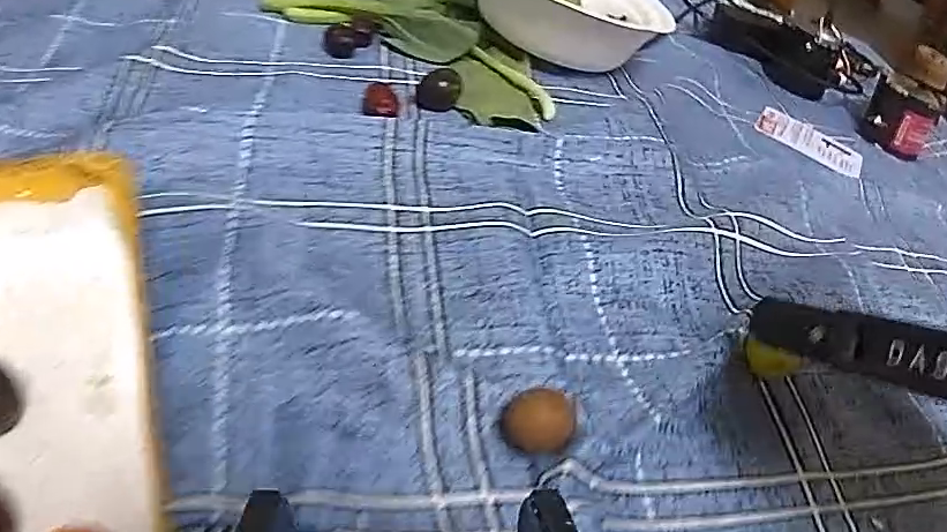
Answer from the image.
Q: For grasp planning: is the width of the brown round fruit at x=540, y=418 less than 10 millimeters?
A: No
Q: Depth check: is the white bowl at x=570, y=15 closer to or farther from the camera than the brown round fruit at x=540, y=418 is? Answer closer or farther.
A: Farther
Q: The brown round fruit at x=540, y=418 is the goal: which vertical direction on screen gets the white bowl at x=570, y=15 there?
A: Down
